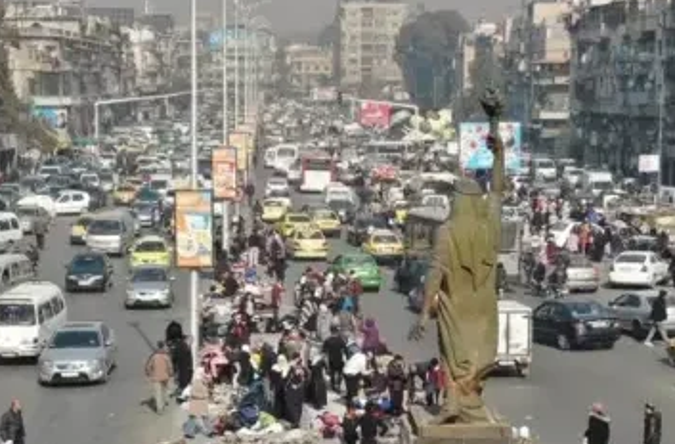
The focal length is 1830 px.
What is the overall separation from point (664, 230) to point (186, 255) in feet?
100

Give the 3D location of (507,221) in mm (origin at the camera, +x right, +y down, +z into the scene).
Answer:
(5417, -29, 58323)

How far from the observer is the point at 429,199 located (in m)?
63.0

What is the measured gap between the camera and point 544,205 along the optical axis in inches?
2791

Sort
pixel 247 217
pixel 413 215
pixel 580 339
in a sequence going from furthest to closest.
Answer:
pixel 247 217 → pixel 413 215 → pixel 580 339

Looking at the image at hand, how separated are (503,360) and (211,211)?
6.25 meters

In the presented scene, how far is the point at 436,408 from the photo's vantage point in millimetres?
16475

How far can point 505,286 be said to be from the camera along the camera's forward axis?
50.7 m

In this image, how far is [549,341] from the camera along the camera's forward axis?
1556 inches

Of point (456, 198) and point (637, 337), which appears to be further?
point (637, 337)

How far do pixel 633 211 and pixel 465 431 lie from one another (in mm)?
52674

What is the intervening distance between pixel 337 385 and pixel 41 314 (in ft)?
26.3

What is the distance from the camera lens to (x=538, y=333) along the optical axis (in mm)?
39831

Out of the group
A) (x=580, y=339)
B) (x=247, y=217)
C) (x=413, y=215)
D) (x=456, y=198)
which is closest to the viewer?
(x=456, y=198)

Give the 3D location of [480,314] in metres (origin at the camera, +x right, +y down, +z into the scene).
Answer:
(1.23, 0.79, 15.67)

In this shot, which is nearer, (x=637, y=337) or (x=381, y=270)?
(x=637, y=337)

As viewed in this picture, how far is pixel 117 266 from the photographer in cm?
5562

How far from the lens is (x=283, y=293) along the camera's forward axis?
47150mm

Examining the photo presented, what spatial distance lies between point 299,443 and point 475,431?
1255 cm

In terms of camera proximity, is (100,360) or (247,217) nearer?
(100,360)

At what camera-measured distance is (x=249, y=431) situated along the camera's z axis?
92.5 feet

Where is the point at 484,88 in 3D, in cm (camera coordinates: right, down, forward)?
(127, -114, 1579)

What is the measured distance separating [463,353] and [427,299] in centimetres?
56
